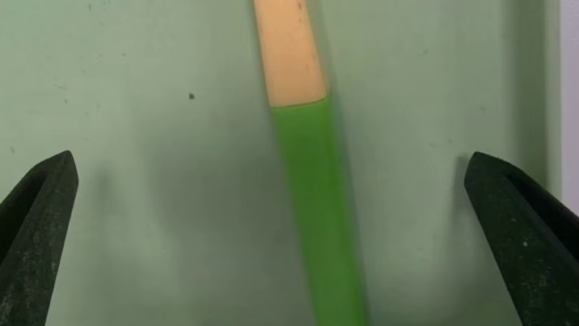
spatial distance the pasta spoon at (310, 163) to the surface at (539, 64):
2.2 inches
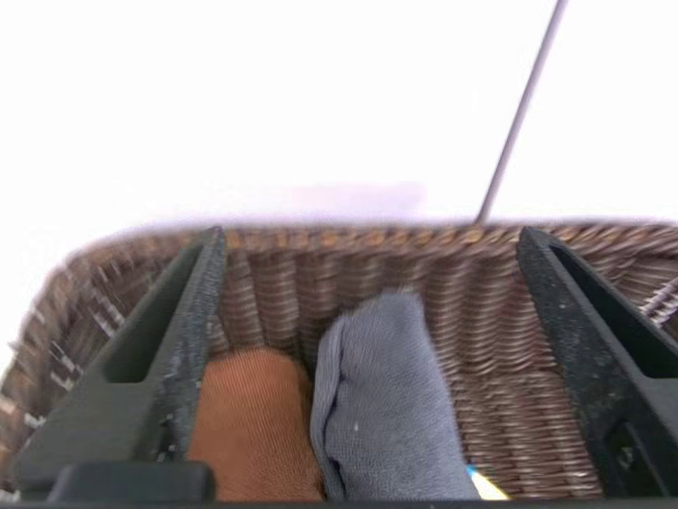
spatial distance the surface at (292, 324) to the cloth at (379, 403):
2.7 inches
